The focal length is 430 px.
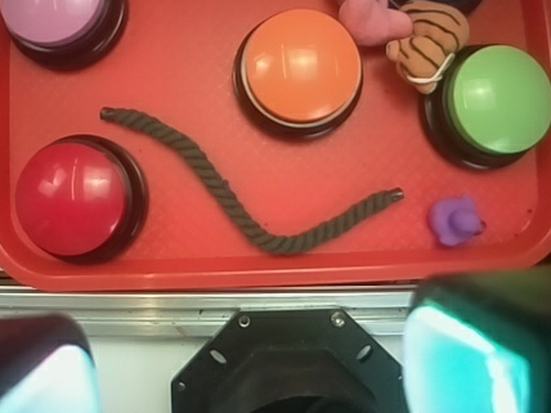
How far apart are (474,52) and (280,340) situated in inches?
8.78

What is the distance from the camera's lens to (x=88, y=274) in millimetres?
275

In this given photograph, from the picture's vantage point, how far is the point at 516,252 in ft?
0.967

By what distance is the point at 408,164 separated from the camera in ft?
0.987

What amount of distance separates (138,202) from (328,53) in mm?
154

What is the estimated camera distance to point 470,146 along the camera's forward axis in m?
0.277

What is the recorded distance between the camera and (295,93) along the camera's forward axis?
0.856 feet

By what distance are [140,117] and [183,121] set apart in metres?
0.029

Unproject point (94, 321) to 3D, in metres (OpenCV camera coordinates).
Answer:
(-0.122, 0.078, 0.281)

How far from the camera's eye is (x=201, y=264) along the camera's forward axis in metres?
0.287

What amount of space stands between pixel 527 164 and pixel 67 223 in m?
0.318

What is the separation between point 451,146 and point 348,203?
7.8 centimetres

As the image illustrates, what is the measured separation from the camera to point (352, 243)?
29.8cm

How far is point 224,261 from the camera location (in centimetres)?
28.8

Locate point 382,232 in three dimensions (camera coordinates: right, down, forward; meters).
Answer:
(0.075, 0.018, 0.299)

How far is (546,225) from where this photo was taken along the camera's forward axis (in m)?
0.299

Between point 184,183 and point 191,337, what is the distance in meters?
0.106

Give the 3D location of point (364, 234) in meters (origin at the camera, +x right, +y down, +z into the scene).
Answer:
(0.062, 0.020, 0.298)
